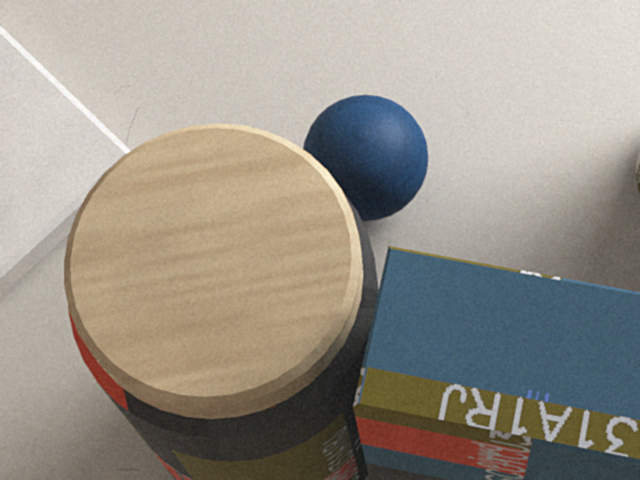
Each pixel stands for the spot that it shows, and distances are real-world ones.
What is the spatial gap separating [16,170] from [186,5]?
0.084 metres

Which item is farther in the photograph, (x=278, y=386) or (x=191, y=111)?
(x=191, y=111)

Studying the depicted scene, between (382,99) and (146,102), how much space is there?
8.8cm

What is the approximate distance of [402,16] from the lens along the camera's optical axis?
55.9 centimetres

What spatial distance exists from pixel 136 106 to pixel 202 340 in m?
0.198

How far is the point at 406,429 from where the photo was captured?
0.347 meters

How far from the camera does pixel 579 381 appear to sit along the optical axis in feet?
1.099

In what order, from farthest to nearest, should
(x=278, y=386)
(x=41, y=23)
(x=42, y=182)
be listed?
(x=41, y=23), (x=42, y=182), (x=278, y=386)

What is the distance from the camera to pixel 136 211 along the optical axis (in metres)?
0.384

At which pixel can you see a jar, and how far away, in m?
[226, 304], 0.375 m

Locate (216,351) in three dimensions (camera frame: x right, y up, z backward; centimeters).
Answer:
(-2.3, -2.5, -37.2)

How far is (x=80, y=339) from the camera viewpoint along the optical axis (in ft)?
1.294

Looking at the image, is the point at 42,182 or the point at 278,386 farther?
the point at 42,182

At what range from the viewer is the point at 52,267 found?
539mm

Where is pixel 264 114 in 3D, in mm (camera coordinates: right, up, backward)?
(-18, 42, -551)

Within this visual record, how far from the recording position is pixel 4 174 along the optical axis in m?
0.534

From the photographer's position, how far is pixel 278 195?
0.383m

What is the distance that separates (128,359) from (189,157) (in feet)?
0.165
